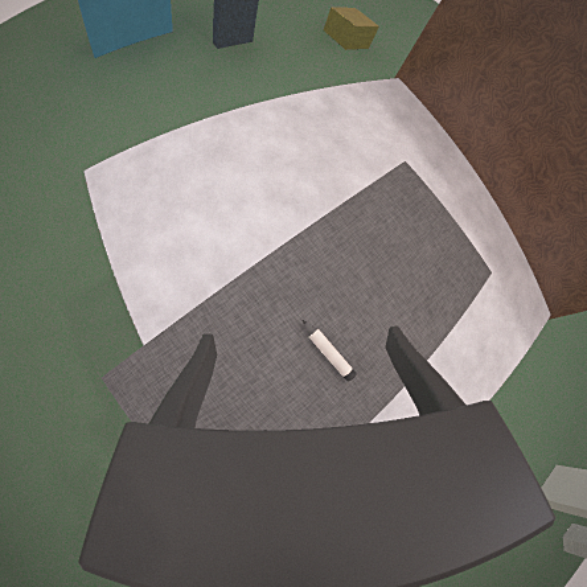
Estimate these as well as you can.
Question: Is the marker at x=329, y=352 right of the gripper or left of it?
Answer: right

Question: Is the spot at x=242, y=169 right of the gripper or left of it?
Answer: left

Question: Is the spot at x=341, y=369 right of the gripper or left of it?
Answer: right

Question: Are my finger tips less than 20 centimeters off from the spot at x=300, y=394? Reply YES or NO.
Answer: NO

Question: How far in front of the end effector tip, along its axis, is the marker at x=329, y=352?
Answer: around 19.2 centimeters

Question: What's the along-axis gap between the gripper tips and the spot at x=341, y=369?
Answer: around 17.8 centimeters

